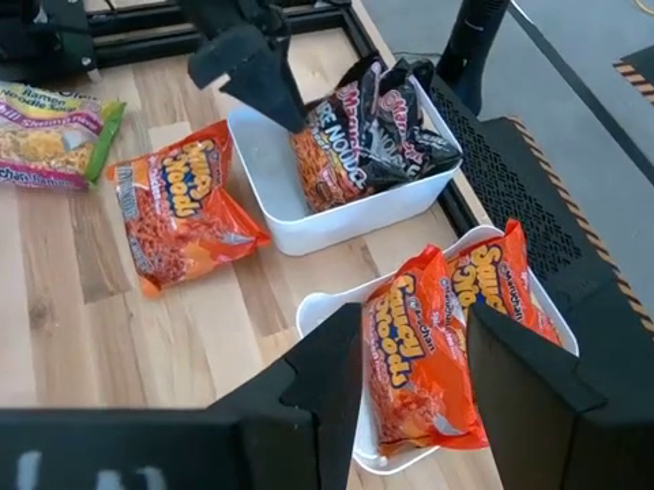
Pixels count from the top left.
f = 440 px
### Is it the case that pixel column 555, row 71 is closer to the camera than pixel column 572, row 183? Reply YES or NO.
NO

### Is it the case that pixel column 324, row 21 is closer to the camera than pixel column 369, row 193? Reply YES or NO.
NO

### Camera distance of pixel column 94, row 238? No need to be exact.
The camera is separated from pixel column 94, row 238 by 446 millimetres.

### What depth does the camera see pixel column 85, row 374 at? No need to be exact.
Pixel column 85, row 374 lies at roughly 389 millimetres from the camera.

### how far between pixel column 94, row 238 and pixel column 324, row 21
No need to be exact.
Pixel column 324, row 21 lies at a distance from pixel column 94, row 238 of about 394 millimetres.

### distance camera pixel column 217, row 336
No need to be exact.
The picture puts pixel column 217, row 336 at a depth of 408 millimetres.

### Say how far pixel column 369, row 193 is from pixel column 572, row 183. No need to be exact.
The straight-line distance between pixel column 369, row 193 and pixel column 572, row 183 is 1449 millimetres.

